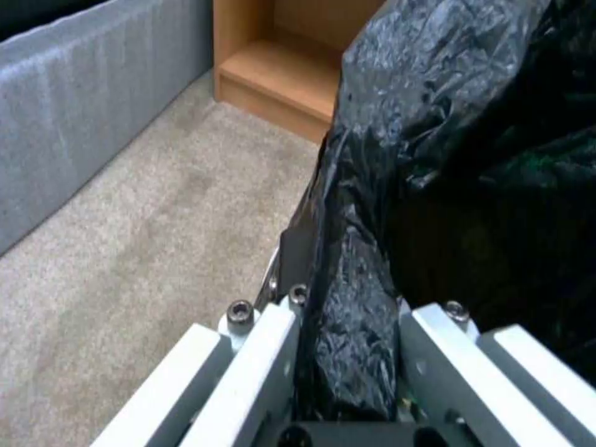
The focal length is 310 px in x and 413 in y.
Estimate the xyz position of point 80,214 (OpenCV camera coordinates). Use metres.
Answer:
(-0.344, -0.011, 0.475)

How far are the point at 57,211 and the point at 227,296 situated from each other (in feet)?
0.942

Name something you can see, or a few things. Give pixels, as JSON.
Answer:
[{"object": "crinkled black bag", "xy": [447, 155]}]

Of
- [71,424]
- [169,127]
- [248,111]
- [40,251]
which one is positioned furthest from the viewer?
[248,111]

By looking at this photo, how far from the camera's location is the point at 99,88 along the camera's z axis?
1.581 ft

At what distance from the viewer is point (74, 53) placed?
0.429 metres

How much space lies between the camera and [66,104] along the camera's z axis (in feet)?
1.430

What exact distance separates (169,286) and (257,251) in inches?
5.50

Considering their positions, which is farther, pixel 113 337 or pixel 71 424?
pixel 113 337

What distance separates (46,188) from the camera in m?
0.438

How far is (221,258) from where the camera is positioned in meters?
0.484

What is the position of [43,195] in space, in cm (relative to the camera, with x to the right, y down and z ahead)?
(-37.1, -3.1, 43.8)

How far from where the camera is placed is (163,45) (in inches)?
23.47

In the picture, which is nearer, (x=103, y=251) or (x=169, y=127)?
(x=103, y=251)

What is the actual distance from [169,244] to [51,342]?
17.0 centimetres

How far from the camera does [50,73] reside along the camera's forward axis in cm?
40.4

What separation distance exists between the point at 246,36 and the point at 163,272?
1.652ft

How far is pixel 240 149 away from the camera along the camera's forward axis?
63.5 centimetres
